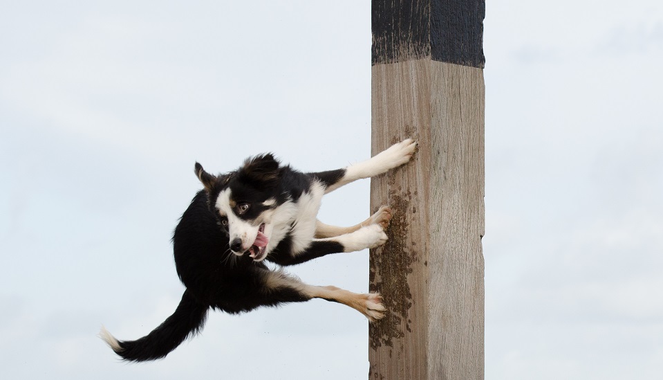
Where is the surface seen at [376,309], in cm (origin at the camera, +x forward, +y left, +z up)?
(420, -29, -77)

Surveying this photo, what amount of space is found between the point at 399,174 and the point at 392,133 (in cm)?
27

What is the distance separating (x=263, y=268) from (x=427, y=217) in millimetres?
1278

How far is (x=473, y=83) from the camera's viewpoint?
419 centimetres

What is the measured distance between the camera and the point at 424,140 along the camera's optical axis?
159 inches

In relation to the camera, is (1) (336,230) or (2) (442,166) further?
(1) (336,230)

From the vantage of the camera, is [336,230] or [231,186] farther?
[336,230]

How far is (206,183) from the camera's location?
4.42 m

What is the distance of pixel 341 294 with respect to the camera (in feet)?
14.2

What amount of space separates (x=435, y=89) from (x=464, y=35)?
18.0 inches

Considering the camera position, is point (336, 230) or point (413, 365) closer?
point (413, 365)

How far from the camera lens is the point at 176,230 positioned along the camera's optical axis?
14.9 feet

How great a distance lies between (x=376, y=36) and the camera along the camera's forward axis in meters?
4.34

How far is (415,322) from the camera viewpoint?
396 cm

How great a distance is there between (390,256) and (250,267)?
3.20 feet

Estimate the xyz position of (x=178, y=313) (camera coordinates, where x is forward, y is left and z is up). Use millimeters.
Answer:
(4832, 1133, -914)

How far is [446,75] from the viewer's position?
405cm

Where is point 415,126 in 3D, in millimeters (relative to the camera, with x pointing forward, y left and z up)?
(4086, -522, 397)

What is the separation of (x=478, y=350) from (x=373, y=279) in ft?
2.64

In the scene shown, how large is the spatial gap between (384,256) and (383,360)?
26.0 inches

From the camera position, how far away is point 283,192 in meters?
4.41
